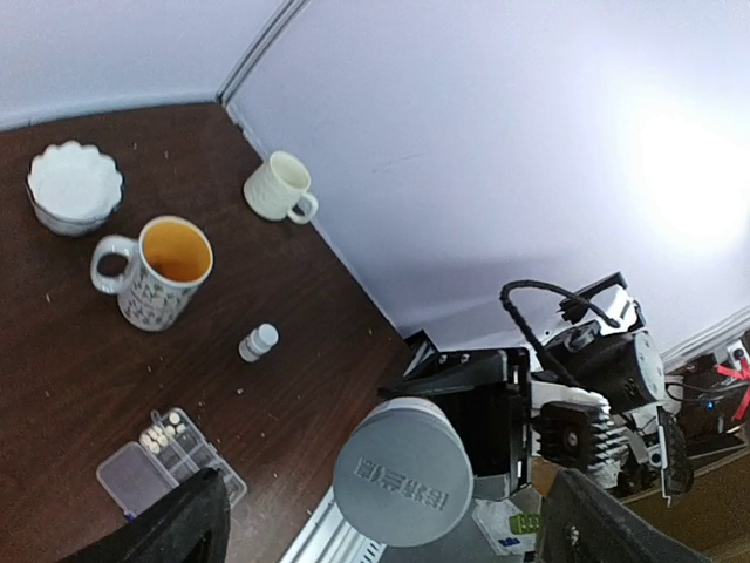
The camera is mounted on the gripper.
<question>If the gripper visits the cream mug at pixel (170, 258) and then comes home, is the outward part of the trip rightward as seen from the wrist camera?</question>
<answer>No.</answer>
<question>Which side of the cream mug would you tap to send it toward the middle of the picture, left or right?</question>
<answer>Left.</answer>
